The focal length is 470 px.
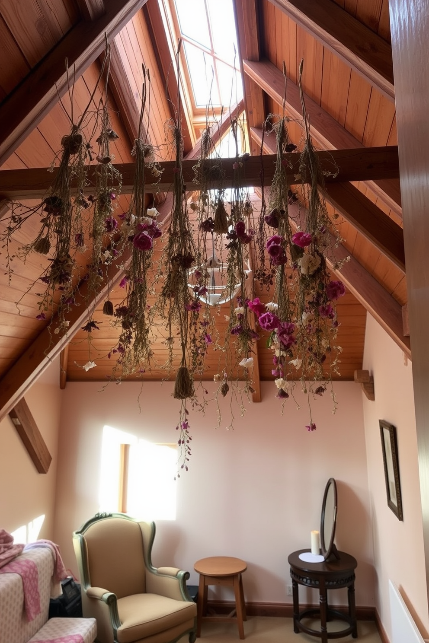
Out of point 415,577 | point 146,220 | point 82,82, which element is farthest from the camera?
point 415,577

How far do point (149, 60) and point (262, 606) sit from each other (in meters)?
4.50

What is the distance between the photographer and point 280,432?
4.62 metres

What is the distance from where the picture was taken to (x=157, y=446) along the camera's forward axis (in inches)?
189

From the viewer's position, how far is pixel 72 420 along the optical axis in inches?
191

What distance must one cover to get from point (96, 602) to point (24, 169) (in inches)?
127

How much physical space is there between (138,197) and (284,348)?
56 centimetres

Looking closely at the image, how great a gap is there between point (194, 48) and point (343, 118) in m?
1.36

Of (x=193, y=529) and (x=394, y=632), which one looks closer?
(x=394, y=632)

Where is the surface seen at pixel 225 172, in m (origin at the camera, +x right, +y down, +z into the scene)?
(0.03, -0.46, 1.44)

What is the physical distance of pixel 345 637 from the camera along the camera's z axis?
383 cm

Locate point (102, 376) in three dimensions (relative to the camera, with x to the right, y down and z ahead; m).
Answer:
(-1.18, 0.58, 4.90)

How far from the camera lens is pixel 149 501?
468cm

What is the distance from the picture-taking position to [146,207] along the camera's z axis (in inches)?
126

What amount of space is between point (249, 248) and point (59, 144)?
1.24 meters

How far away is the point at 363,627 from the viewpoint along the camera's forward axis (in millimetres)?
4000

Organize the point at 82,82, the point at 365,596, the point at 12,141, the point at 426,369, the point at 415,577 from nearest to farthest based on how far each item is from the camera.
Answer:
the point at 426,369
the point at 12,141
the point at 82,82
the point at 415,577
the point at 365,596

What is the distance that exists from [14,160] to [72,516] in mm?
3769

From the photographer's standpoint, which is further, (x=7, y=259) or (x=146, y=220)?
(x=7, y=259)

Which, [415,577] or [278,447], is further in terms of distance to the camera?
[278,447]

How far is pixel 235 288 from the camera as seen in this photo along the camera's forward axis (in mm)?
1349

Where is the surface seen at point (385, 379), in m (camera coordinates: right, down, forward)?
(1.29, 0.44, 3.52)

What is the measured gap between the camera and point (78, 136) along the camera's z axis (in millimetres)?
1237
